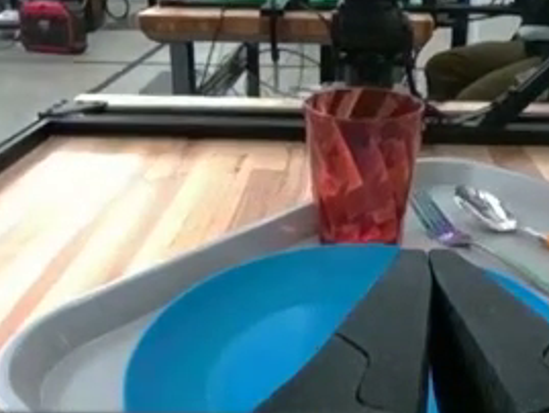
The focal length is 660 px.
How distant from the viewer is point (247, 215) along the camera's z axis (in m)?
0.59

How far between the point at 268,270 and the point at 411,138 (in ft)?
0.46

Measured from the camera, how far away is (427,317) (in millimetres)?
79

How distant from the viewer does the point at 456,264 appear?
97 millimetres

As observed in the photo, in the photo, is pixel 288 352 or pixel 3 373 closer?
pixel 3 373

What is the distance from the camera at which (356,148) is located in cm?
46.9

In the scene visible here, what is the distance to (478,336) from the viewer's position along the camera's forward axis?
73 millimetres

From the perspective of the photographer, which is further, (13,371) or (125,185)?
(125,185)

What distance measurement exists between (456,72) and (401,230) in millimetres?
1946

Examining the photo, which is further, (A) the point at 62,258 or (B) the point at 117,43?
(B) the point at 117,43

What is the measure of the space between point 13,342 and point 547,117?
2.089 feet

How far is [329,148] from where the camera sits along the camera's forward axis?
47.9cm

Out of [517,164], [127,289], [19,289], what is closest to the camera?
[127,289]

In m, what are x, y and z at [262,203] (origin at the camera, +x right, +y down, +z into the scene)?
(-0.009, -0.004, 0.616)

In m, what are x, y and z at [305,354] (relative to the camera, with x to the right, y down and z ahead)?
(0.020, 0.087, 0.400)

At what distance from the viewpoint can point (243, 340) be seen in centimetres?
41.6

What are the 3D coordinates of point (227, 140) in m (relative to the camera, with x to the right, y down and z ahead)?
(-0.052, -0.078, 0.787)

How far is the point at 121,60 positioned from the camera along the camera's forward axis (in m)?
4.86

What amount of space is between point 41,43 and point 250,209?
16.898 ft

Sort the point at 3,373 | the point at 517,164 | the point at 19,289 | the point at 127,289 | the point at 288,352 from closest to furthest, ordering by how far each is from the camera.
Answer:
the point at 3,373 → the point at 288,352 → the point at 127,289 → the point at 19,289 → the point at 517,164

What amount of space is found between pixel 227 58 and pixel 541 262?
6.972ft

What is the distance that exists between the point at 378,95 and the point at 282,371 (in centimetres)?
24.2

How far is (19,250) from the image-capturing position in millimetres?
548
